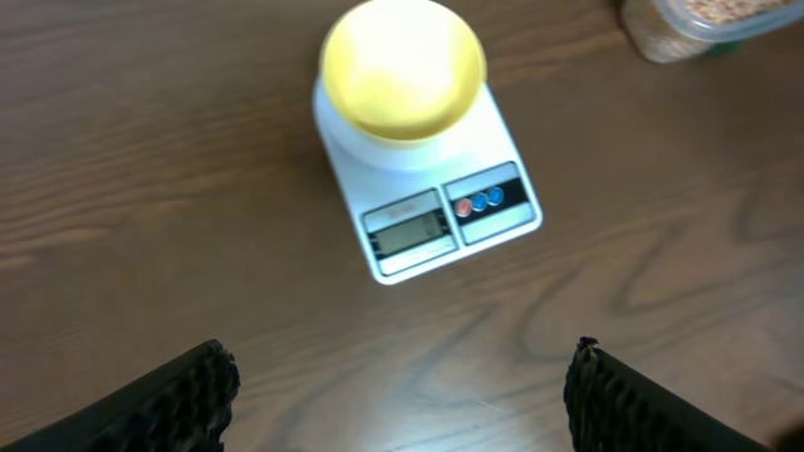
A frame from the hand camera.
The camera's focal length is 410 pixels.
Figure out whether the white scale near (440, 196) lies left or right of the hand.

It's right for the white scale near (440, 196).

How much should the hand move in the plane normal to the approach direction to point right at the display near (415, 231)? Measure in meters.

It's 0.008 m right and 0.080 m down in the gripper's frame.

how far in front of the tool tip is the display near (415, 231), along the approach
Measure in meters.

Estimated 0.229 m.

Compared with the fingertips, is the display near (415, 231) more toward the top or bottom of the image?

The display near (415, 231) is nearer the top of the image than the fingertips.

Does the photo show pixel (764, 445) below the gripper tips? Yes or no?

Yes.

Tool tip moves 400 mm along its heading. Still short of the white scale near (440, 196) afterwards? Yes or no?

No.

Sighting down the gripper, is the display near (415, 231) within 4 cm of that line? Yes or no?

No.

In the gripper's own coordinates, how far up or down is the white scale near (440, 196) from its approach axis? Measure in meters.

The gripper should go 0.056 m down.

